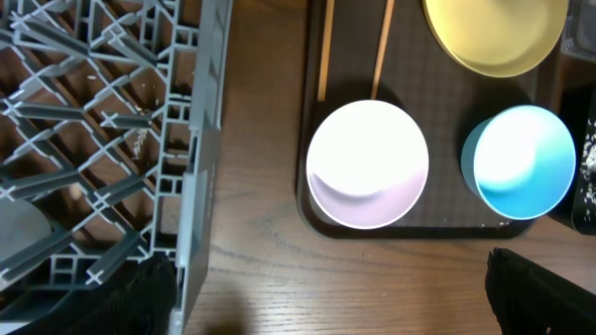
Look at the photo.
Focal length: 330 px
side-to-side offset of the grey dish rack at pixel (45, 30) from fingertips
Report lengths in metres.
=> 0.192 m left.
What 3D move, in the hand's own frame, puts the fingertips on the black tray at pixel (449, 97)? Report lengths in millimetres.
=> 140 mm right; 33 mm down; 290 mm forward.
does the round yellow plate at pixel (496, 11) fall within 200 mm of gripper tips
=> Nope.
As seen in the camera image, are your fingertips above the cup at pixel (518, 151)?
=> Nope.
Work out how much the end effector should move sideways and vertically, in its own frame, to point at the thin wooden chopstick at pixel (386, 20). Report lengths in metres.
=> 0.065 m right; 0.047 m up.
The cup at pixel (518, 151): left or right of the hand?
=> Right.
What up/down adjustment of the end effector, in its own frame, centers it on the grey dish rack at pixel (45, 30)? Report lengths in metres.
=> 0.050 m up.
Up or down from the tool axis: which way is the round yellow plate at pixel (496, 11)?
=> Up.
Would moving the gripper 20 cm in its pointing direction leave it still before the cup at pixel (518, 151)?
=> Yep.
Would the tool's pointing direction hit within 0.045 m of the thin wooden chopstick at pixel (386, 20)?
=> Nope.
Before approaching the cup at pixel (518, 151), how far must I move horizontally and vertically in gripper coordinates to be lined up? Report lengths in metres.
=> 0.229 m right; 0.095 m down.
